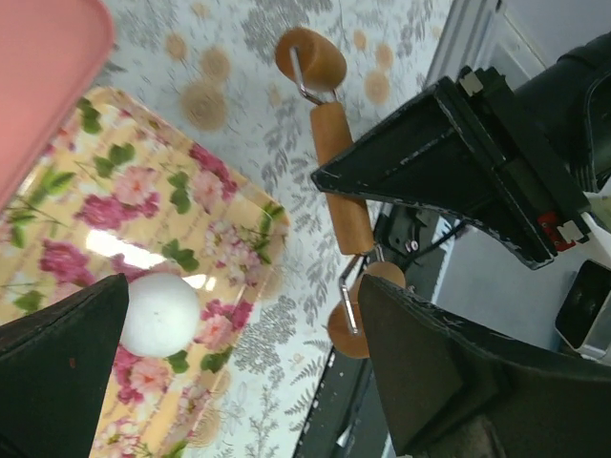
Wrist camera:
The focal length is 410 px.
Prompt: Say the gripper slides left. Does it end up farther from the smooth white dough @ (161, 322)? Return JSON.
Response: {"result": false}

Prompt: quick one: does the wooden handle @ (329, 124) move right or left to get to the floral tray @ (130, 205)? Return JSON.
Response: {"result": "left"}

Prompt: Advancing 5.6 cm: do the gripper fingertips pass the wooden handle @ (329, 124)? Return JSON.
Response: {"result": false}

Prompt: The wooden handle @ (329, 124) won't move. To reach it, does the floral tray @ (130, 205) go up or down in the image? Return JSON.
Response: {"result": "up"}

